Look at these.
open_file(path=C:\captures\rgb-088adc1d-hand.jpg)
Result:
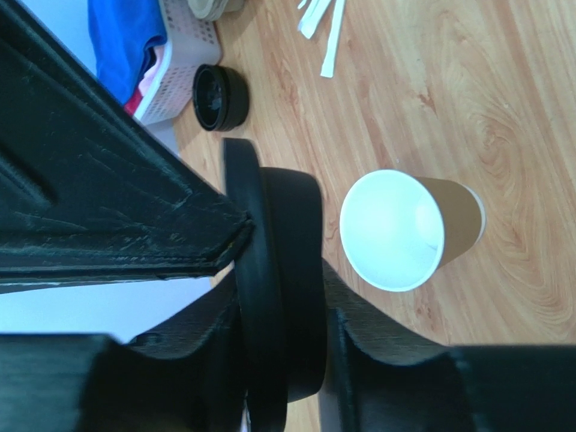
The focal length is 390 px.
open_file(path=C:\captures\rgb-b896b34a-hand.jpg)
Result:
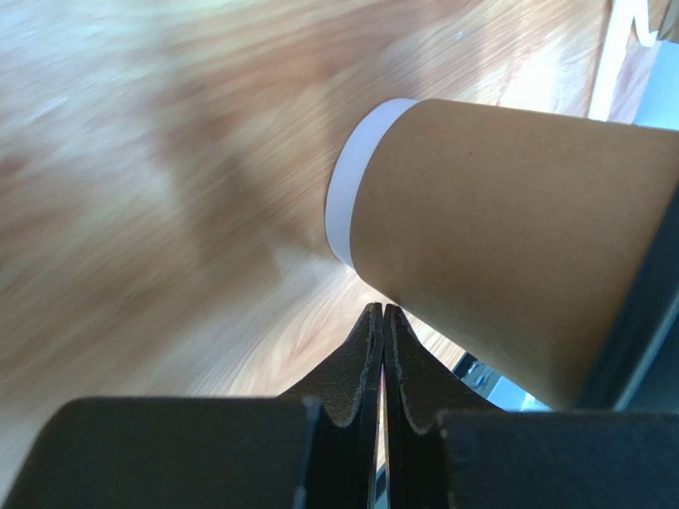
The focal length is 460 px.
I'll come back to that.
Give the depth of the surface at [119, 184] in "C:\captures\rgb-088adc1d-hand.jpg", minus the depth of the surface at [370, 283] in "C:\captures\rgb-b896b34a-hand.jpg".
-3.0 inches
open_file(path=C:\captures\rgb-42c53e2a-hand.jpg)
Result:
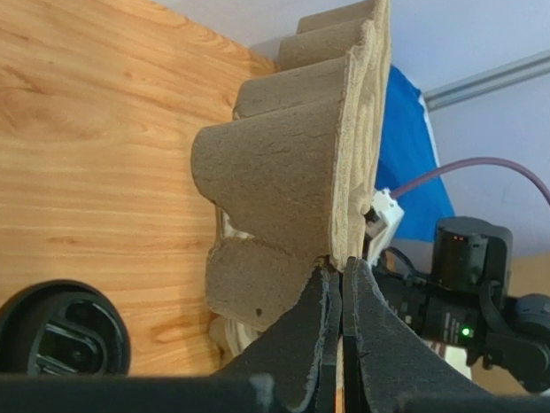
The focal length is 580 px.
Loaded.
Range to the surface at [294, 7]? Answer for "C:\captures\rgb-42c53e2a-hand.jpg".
Roughly 26.5 inches
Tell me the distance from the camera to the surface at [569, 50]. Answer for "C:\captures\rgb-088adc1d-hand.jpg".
Roughly 10.2 inches
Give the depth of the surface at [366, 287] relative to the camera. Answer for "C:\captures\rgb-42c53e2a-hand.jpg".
Roughly 4.5 inches
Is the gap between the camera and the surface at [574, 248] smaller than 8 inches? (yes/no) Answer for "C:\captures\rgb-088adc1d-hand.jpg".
No
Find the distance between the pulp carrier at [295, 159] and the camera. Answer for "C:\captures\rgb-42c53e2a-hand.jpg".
Roughly 5.7 inches
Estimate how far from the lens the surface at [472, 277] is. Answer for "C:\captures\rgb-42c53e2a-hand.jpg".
Roughly 19.2 inches
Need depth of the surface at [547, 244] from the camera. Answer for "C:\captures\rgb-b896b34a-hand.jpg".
Roughly 3.8 inches
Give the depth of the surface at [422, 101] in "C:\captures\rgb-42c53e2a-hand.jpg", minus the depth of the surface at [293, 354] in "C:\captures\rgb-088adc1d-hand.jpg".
35.0 inches
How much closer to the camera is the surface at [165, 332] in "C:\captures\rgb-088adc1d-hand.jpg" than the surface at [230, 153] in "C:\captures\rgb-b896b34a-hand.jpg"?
1.1 inches
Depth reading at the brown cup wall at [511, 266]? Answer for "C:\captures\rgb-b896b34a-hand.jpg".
Roughly 4.0 inches
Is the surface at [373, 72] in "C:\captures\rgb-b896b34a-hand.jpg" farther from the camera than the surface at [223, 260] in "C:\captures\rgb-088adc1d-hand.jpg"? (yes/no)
Yes
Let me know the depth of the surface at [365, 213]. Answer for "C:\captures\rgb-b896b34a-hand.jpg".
Roughly 5.3 inches
